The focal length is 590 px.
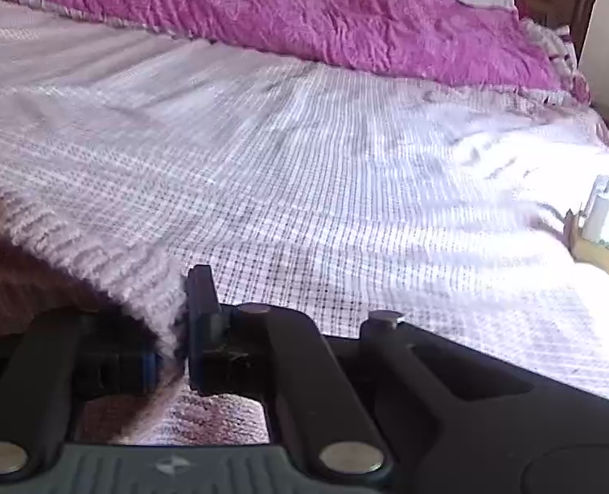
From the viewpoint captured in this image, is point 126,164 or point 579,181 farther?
point 579,181

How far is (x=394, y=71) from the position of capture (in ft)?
4.809

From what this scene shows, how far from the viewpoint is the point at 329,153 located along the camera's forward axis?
79.3 cm

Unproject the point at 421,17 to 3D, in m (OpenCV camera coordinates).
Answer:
(0.344, -0.619, 1.576)

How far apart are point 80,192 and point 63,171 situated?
0.042 m

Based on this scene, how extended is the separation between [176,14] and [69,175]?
0.974 metres

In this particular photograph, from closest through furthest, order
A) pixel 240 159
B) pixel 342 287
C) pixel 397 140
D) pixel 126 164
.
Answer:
pixel 342 287
pixel 126 164
pixel 240 159
pixel 397 140

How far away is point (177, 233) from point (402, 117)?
721 mm

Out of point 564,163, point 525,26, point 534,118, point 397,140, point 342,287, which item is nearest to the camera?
point 342,287

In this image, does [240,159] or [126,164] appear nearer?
[126,164]

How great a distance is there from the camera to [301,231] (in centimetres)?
52.9

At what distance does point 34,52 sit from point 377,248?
0.779 m

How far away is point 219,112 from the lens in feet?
2.816

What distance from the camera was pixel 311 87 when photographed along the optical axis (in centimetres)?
115.3

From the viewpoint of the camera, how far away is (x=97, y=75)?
0.898m

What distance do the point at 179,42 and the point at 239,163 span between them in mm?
761

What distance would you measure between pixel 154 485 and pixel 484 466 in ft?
0.119

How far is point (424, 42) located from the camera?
1488mm

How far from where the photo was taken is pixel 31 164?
0.513 m

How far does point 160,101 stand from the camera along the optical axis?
823 mm

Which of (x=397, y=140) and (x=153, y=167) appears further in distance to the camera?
(x=397, y=140)

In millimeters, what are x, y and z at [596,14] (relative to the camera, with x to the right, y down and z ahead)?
(1143, -795, 1964)

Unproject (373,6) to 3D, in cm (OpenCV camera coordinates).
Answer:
(20.9, -64.9, 156.8)
